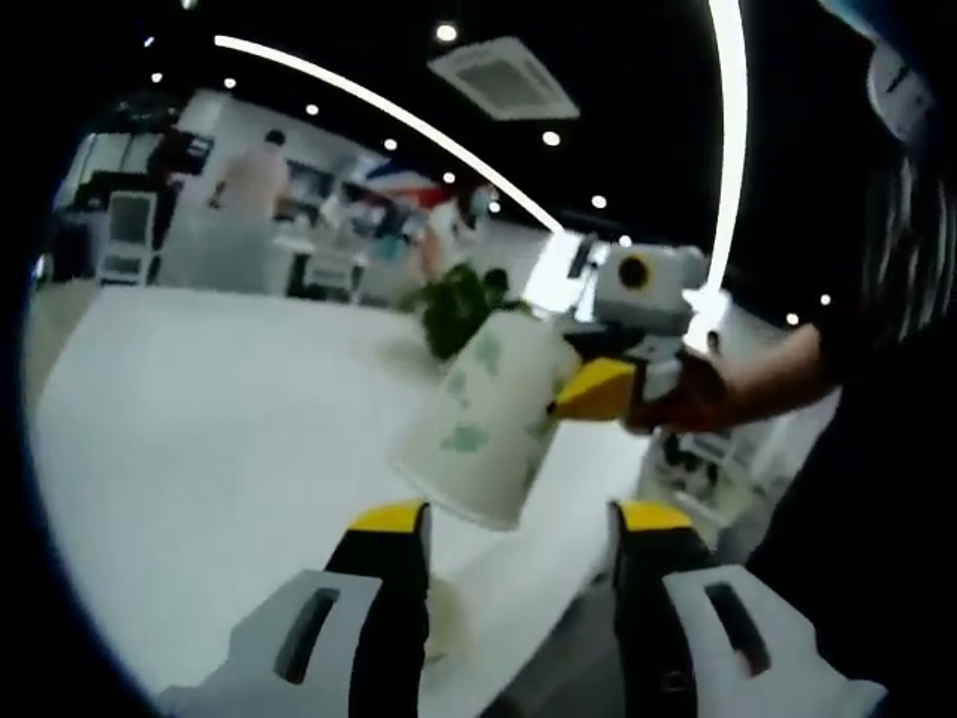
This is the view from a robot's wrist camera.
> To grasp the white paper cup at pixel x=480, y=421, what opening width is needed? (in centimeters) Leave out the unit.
5.1
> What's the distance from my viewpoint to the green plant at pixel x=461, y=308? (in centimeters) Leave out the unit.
75.3
